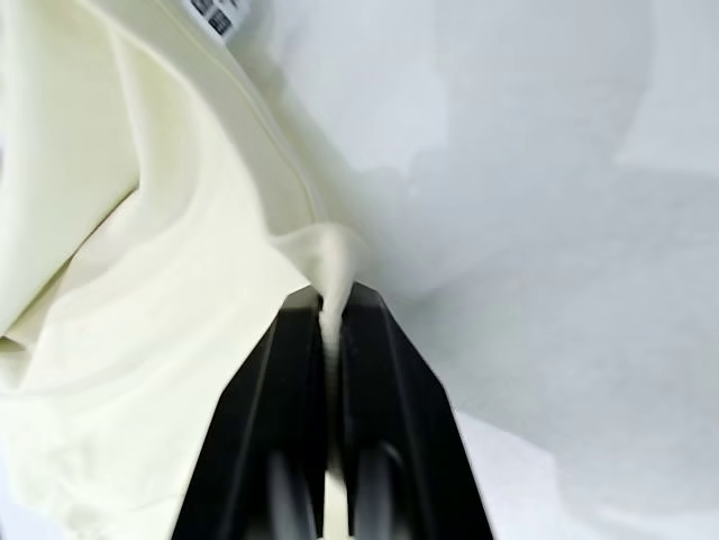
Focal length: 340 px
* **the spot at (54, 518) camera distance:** 0.22m.
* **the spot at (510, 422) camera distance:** 0.10m.
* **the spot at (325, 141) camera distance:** 0.11m.
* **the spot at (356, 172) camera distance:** 0.11m.
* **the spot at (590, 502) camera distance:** 0.09m.
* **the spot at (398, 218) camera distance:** 0.10m.
